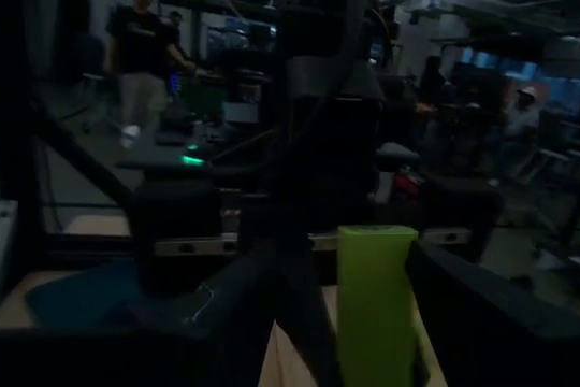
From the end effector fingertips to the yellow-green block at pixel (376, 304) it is 17 mm.
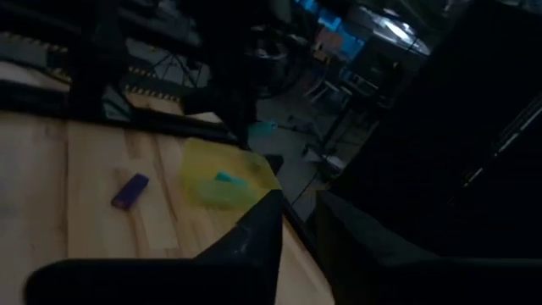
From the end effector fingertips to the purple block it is 390 mm.
